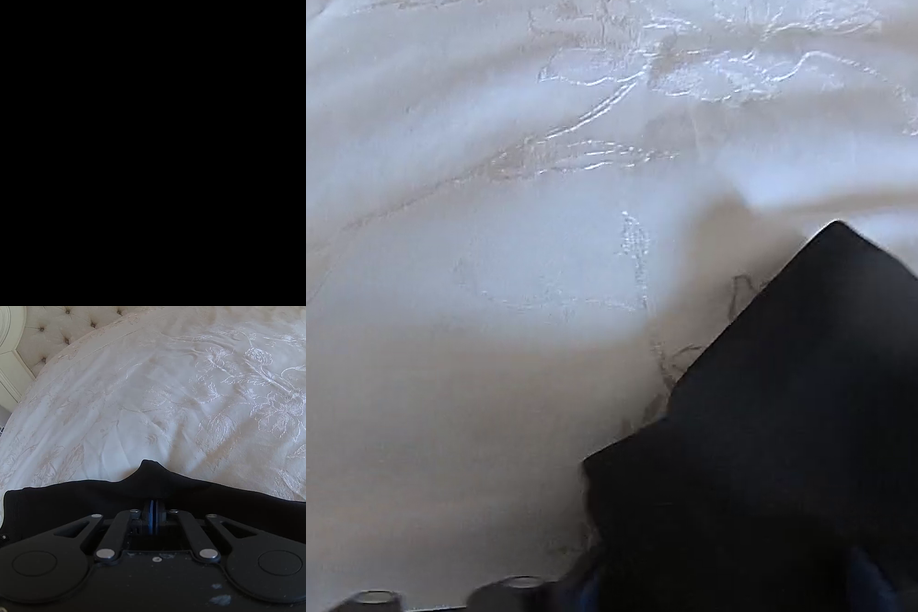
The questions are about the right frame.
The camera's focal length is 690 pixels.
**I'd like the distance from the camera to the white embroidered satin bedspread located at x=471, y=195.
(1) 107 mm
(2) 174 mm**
(2)

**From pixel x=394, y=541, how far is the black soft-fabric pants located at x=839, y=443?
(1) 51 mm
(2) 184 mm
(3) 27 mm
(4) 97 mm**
(4)

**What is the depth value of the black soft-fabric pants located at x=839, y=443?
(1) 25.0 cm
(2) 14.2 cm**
(2)

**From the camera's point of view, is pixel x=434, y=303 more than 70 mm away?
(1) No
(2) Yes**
(2)

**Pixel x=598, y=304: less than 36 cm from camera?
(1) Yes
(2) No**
(1)

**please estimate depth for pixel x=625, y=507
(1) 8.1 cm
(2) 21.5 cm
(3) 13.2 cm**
(3)

